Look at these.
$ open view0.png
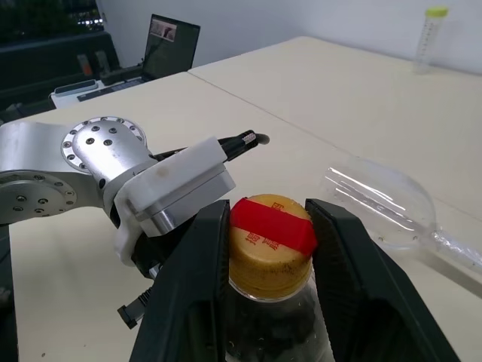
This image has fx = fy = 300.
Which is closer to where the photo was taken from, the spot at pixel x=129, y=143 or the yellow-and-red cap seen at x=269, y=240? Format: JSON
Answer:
{"result": "yellow-and-red cap seen at x=269, y=240"}
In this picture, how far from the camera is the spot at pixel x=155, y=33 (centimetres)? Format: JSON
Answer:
{"result_cm": 107.7}
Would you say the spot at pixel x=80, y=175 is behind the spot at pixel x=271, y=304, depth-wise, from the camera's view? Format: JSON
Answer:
{"result": true}
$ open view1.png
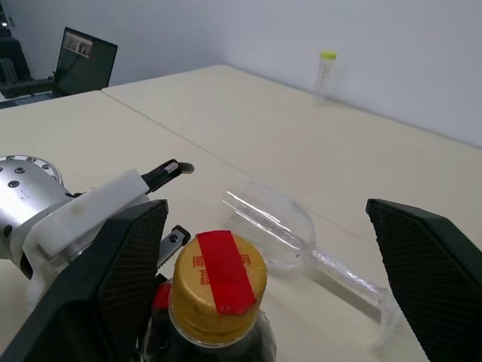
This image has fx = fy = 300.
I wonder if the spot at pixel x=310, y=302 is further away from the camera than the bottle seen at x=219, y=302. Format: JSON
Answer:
{"result": true}
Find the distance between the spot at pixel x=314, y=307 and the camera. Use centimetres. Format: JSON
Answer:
{"result_cm": 26.0}
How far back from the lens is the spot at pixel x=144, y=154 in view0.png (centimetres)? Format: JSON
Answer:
{"result_cm": 19.8}
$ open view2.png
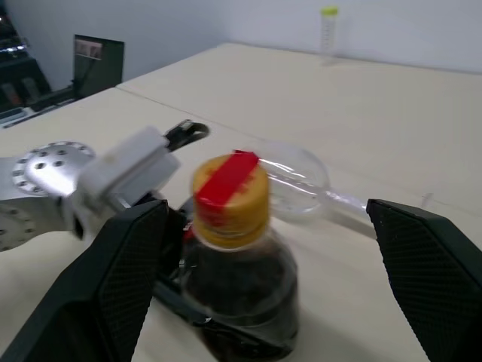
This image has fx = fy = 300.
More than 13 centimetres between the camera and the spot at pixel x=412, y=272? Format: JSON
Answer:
{"result": false}
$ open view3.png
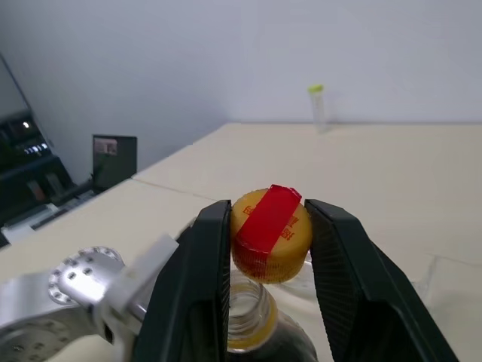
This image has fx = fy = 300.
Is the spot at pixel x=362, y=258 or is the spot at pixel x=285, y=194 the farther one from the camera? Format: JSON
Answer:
{"result": "spot at pixel x=285, y=194"}
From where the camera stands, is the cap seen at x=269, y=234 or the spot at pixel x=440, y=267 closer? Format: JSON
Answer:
{"result": "cap seen at x=269, y=234"}
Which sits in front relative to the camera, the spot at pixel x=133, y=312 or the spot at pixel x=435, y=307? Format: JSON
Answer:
{"result": "spot at pixel x=133, y=312"}
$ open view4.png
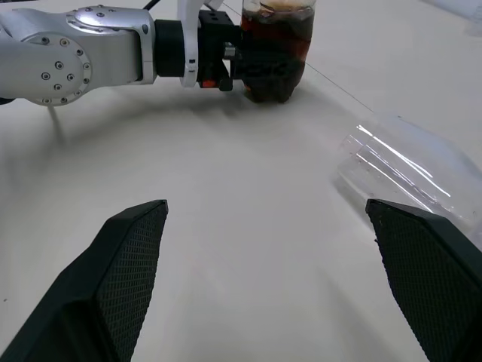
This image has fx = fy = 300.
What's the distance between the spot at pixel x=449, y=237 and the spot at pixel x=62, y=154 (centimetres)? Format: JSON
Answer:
{"result_cm": 28.2}
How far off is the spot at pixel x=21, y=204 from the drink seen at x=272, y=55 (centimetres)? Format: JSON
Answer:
{"result_cm": 24.5}
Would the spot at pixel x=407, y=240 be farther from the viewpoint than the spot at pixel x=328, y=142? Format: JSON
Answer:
{"result": false}
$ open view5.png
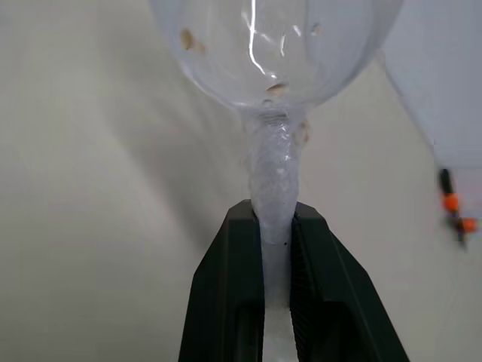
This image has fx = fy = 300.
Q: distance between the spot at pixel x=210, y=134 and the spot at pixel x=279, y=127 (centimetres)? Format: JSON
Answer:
{"result_cm": 12.3}
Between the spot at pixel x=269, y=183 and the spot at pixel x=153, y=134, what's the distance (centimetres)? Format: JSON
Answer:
{"result_cm": 10.9}
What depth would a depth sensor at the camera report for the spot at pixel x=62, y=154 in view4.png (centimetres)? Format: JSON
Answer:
{"result_cm": 26.0}
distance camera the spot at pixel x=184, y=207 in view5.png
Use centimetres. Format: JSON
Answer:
{"result_cm": 16.4}
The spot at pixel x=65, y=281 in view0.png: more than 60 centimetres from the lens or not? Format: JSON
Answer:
{"result": false}
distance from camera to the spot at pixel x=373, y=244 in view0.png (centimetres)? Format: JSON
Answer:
{"result_cm": 6.9}
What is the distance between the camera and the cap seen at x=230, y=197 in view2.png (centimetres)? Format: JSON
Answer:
{"result_cm": 10.4}
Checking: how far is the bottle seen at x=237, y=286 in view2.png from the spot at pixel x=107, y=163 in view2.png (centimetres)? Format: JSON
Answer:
{"result_cm": 9.1}
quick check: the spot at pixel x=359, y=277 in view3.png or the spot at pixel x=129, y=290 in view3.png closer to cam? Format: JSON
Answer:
{"result": "spot at pixel x=359, y=277 in view3.png"}
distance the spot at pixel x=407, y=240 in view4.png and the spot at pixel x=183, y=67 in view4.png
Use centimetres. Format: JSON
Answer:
{"result_cm": 22.7}
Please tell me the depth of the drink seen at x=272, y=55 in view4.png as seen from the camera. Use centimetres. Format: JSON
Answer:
{"result_cm": 27.3}
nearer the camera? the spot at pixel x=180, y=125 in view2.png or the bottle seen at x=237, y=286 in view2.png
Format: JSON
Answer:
{"result": "bottle seen at x=237, y=286 in view2.png"}
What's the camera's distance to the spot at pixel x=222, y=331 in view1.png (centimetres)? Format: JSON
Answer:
{"result_cm": 8.4}
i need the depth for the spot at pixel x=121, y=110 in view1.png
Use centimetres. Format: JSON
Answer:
{"result_cm": 57.3}
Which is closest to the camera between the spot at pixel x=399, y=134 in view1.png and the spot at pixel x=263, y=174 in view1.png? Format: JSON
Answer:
{"result": "spot at pixel x=263, y=174 in view1.png"}
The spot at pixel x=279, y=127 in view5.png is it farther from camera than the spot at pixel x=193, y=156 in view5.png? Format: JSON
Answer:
{"result": false}
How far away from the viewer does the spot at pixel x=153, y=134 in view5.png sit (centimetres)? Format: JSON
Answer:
{"result_cm": 16.7}
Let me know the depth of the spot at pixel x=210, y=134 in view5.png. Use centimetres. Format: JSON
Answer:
{"result_cm": 19.6}
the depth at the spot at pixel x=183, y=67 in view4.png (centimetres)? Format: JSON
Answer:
{"result_cm": 25.3}
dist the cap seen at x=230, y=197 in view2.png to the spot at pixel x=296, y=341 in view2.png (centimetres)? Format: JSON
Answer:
{"result_cm": 16.2}
